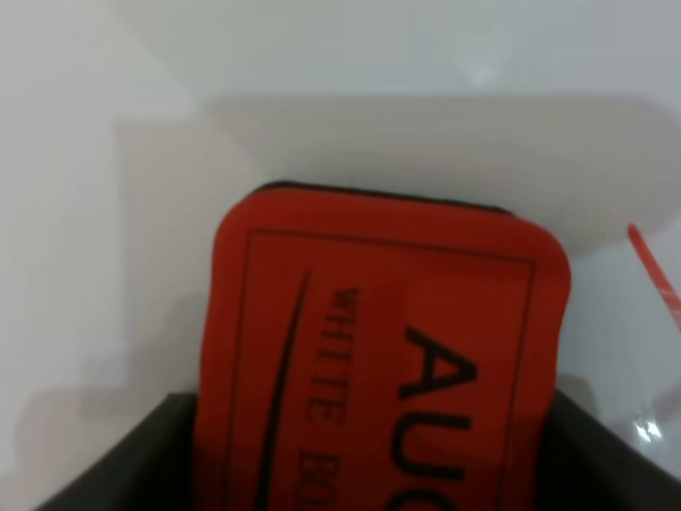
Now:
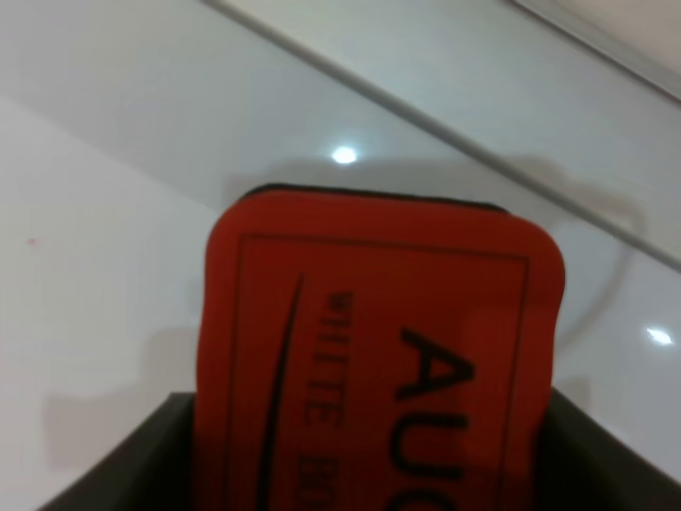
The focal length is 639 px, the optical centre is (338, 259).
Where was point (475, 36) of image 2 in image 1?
out of view
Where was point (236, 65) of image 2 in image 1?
out of view
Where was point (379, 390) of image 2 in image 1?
moved
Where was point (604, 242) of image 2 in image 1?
out of view
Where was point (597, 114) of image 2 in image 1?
out of view
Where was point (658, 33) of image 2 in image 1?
out of view
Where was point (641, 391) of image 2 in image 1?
out of view
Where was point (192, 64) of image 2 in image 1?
out of view
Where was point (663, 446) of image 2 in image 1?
out of view
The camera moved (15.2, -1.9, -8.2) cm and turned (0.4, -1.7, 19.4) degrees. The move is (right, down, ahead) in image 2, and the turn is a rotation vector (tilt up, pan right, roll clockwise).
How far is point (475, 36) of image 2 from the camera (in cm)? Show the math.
Same point in image 1: out of view, so can't triangulate
Depth ≈ 20.0 cm
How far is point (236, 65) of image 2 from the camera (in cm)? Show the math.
Same point in image 1: out of view, so can't triangulate
Depth ≈ 20.0 cm
